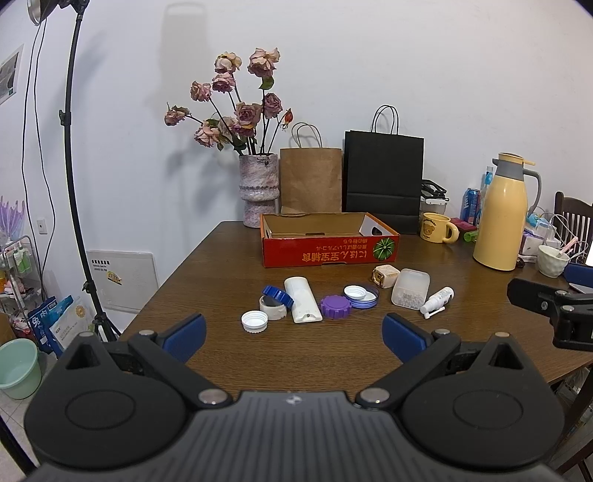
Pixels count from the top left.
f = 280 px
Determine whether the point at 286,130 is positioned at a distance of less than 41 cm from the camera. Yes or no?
No
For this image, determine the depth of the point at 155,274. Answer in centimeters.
111.0 cm
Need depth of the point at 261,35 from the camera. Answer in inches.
30.2 in
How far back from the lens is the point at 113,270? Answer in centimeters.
111.5 cm
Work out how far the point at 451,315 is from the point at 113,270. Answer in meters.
1.337 m
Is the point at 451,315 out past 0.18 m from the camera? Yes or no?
Yes
